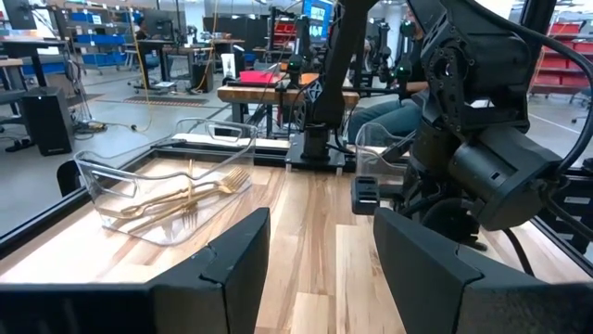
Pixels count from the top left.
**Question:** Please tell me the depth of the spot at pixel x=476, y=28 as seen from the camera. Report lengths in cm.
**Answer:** 26.1 cm

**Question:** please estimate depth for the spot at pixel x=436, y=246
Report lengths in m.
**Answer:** 0.074 m

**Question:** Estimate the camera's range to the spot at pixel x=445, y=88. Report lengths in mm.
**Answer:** 262 mm

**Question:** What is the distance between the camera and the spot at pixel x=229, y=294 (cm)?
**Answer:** 6.0 cm

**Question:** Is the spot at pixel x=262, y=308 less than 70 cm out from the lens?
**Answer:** yes

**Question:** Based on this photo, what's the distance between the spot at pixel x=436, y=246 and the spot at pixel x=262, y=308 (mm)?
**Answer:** 278 mm

